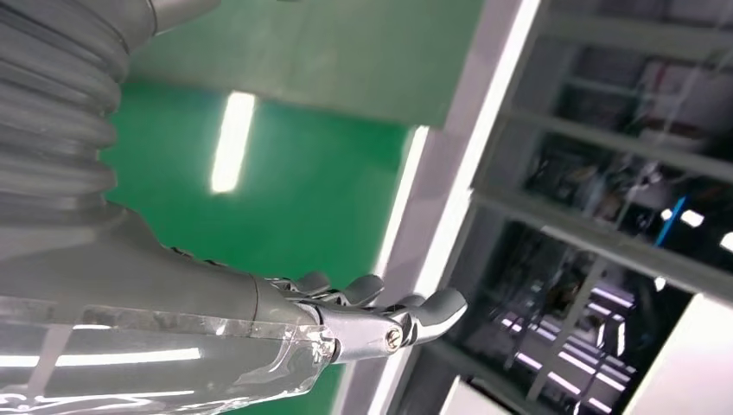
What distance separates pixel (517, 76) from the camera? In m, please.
2.30
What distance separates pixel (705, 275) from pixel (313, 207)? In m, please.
2.24
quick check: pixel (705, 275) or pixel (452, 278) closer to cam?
pixel (705, 275)
